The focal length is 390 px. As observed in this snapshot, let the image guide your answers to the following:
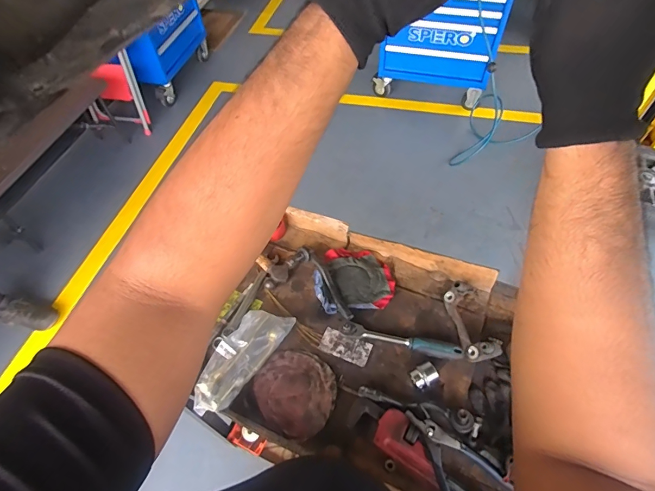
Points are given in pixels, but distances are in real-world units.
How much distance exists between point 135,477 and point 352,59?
304 millimetres

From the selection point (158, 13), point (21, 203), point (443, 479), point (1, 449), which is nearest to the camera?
point (158, 13)

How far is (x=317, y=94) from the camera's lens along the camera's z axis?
256 mm

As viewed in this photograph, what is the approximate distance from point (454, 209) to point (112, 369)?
187.2cm

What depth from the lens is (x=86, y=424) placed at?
0.221 m

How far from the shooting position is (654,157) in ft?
6.815

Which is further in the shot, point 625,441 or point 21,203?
point 21,203

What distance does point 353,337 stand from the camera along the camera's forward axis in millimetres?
799

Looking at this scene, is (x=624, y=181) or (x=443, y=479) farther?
(x=443, y=479)

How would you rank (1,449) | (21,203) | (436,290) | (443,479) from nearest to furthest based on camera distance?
(1,449) < (443,479) < (436,290) < (21,203)

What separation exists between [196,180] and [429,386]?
63.8 centimetres

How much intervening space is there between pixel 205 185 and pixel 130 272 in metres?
0.079

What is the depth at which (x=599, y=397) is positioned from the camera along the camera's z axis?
242 mm

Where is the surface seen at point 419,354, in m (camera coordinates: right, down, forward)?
(0.180, 0.214, 0.759)

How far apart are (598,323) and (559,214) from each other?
2.81 inches

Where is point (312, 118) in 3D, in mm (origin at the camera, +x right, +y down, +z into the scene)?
(-10, -86, 262)

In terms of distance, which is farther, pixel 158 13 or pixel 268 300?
pixel 268 300

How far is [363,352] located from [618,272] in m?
0.593

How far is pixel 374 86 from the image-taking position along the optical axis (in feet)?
8.930

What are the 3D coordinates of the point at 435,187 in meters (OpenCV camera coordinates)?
(0.573, -0.310, 2.064)

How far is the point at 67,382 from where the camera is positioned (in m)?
0.237

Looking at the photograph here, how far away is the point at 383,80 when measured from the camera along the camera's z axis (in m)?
2.674

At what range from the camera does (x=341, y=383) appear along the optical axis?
74.6 centimetres
